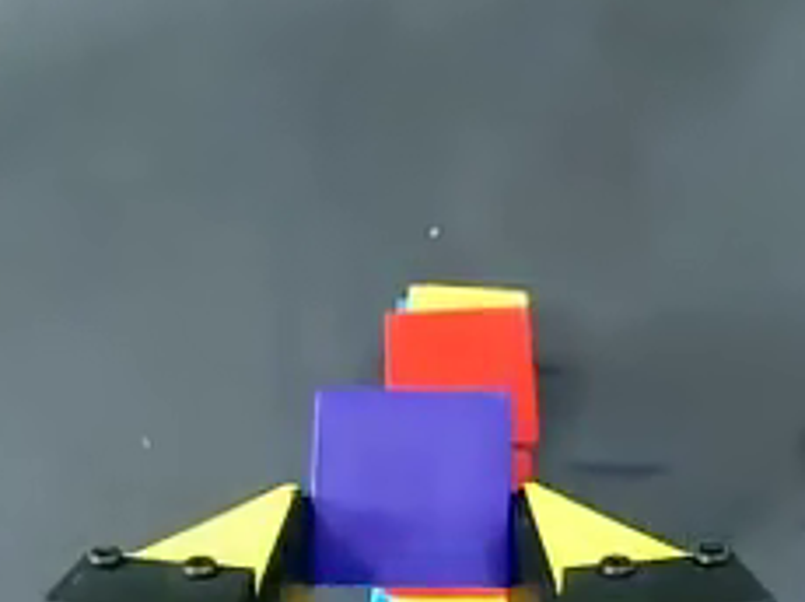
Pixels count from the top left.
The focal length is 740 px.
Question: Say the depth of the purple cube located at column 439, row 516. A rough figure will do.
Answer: About 10 cm

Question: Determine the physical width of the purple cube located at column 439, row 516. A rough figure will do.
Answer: About 3 cm

